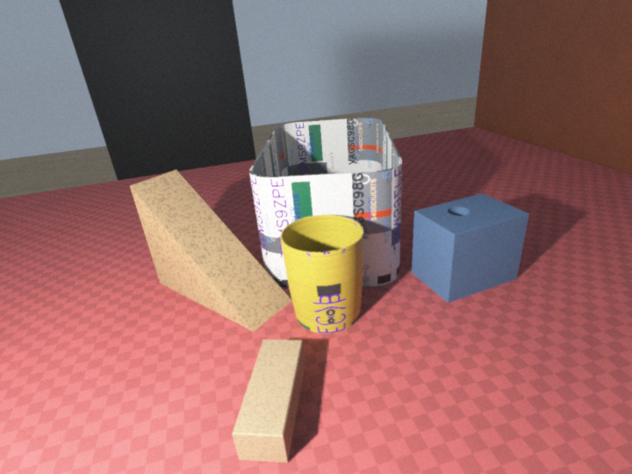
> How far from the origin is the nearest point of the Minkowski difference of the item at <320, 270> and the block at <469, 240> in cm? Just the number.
7.3
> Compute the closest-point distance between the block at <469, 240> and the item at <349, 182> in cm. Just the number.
1.3
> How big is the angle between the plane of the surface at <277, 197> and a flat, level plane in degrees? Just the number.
90
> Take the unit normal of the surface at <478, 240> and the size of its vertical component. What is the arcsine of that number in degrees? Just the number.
0
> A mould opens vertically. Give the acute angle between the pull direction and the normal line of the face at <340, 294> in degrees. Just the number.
87
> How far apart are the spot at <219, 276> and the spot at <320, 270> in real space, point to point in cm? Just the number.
11.8
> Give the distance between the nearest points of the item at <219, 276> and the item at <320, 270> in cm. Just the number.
1.1
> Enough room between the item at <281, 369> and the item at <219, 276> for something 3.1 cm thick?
Yes.
